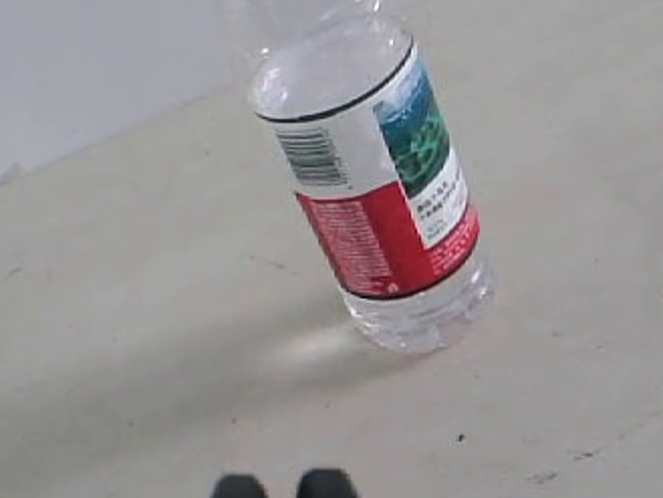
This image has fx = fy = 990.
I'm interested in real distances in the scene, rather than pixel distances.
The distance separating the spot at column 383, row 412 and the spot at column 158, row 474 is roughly 103 mm.
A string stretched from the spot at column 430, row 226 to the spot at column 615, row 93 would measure 183 mm.
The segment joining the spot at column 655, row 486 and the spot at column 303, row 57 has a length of 185 mm.
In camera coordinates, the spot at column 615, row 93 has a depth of 512 mm.
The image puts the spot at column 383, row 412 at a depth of 404 mm.
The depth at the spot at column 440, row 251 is 388 mm.
